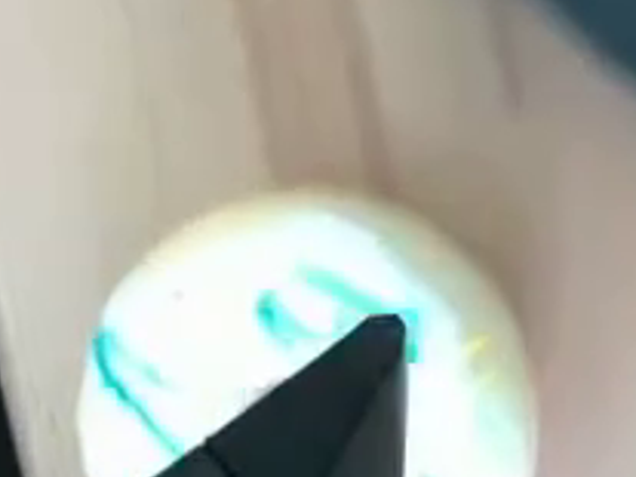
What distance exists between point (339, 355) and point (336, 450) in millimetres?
19

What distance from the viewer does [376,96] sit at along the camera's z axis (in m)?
0.189

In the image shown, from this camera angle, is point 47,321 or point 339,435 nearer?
point 339,435

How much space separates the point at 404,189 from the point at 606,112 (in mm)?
41

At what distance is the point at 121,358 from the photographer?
0.183 metres

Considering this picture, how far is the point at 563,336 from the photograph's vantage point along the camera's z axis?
0.605 feet

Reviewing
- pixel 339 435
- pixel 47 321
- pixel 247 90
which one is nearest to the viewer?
pixel 339 435

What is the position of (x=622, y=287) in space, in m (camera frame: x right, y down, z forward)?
(0.056, 0.009, 0.179)

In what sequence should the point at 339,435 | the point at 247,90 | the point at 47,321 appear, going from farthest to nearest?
the point at 47,321
the point at 247,90
the point at 339,435

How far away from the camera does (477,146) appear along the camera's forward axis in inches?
7.23

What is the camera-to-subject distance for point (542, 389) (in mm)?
188

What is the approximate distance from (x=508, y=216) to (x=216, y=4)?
0.069 m

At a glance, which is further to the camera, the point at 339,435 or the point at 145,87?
the point at 145,87

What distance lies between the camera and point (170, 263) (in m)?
0.180

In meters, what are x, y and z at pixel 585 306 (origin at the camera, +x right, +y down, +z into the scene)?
(0.050, 0.013, 0.182)

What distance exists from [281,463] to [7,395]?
0.558 feet

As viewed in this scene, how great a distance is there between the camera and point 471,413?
0.169 m

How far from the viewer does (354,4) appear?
0.187 meters

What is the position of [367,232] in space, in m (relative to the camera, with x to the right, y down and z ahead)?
(0.009, -0.001, 0.172)

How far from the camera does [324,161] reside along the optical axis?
194 millimetres

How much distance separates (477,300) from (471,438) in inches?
0.93

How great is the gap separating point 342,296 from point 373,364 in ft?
0.263

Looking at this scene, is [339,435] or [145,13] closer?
[339,435]
